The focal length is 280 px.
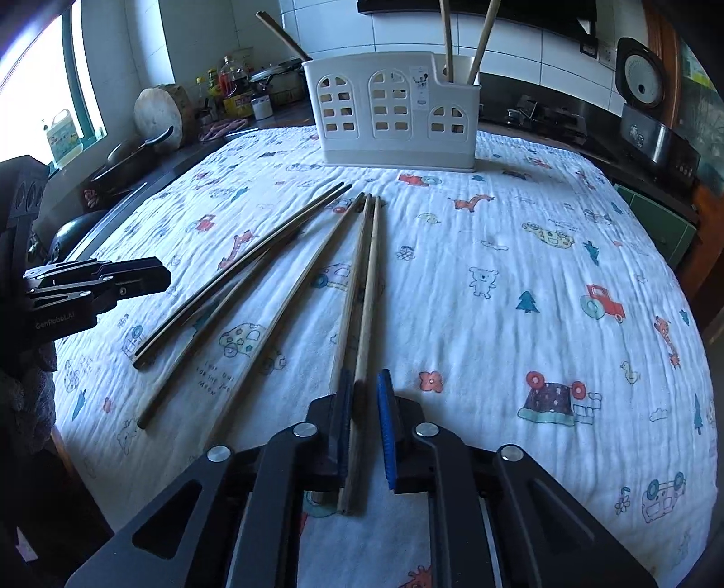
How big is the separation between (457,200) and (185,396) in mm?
263

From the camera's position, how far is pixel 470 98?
0.699 ft

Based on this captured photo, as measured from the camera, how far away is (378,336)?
0.493 ft

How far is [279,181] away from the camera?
30.5cm

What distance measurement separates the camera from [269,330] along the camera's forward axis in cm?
15.6

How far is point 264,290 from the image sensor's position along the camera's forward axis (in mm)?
183

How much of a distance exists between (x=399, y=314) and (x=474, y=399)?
0.209 ft

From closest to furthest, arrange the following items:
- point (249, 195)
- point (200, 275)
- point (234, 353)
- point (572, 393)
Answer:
1. point (572, 393)
2. point (234, 353)
3. point (200, 275)
4. point (249, 195)

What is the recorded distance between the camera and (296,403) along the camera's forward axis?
0.13 m

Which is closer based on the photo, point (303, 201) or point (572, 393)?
point (572, 393)

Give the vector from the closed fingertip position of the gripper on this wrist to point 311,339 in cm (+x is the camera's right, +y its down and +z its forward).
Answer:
(-2.9, -1.9, 2.5)

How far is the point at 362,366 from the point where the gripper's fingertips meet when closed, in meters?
0.01

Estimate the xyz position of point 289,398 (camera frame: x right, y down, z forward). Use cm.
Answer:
(-3.6, 4.5, 13.2)

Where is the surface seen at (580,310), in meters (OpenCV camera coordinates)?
(0.147, 0.002, 0.144)

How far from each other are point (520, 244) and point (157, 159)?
115.2cm

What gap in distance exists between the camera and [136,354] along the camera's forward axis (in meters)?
0.15

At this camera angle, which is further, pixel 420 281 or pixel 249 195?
pixel 249 195

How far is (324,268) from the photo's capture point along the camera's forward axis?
18.9 cm

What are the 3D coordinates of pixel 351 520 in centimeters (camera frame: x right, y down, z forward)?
(-0.4, 8.9, 9.2)

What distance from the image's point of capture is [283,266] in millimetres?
197

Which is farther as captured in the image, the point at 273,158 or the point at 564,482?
the point at 273,158

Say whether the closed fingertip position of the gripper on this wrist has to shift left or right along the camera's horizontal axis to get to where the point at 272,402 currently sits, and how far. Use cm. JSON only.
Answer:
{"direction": "left", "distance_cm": 4.6}

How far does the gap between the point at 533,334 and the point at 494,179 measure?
21.1 cm

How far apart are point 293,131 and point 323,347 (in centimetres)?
52.8

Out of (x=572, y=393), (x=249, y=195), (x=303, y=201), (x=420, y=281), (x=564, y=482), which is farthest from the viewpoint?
(x=249, y=195)

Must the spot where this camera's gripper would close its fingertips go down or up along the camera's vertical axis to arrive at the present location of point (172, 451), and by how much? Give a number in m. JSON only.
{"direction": "down", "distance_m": 0.043}

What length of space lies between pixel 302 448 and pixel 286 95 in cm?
119.4
